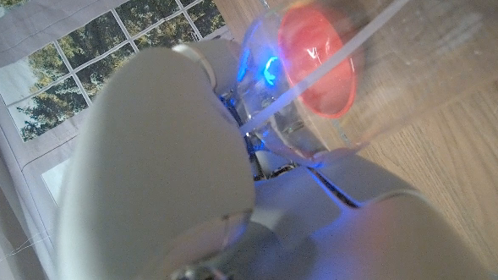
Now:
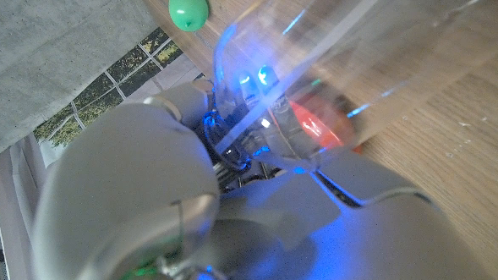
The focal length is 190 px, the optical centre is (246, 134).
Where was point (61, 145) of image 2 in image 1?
out of view
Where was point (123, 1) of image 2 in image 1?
out of view
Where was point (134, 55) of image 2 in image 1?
out of view
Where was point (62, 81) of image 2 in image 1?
out of view
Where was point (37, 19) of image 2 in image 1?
out of view
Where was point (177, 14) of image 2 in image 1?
out of view
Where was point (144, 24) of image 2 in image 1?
out of view
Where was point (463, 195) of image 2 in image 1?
[438, 127]
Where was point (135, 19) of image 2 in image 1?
out of view
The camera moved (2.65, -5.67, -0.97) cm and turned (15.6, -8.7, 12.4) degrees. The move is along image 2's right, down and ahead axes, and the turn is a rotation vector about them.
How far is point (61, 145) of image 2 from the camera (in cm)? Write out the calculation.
Same point in image 1: out of view, so can't triangulate
Depth ≈ 78.3 cm
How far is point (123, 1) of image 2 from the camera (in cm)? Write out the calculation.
Same point in image 1: out of view, so can't triangulate
Depth ≈ 82.6 cm
